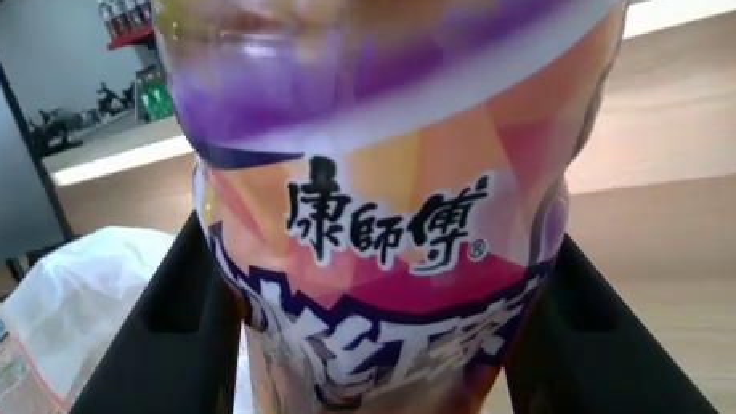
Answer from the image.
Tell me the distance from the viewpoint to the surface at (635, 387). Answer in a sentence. Looking through the camera, the surface at (635, 387) is about 0.074 metres away.
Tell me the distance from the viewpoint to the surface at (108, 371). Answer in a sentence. Looking through the camera, the surface at (108, 371) is about 0.070 metres away.
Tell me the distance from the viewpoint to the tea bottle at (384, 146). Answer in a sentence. Looking through the camera, the tea bottle at (384, 146) is about 0.061 metres away.
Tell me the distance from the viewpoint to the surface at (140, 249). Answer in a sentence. Looking through the camera, the surface at (140, 249) is about 0.416 metres away.
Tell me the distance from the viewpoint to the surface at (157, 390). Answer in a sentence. Looking through the camera, the surface at (157, 390) is about 0.069 metres away.
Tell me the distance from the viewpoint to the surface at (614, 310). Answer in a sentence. Looking through the camera, the surface at (614, 310) is about 0.087 metres away.
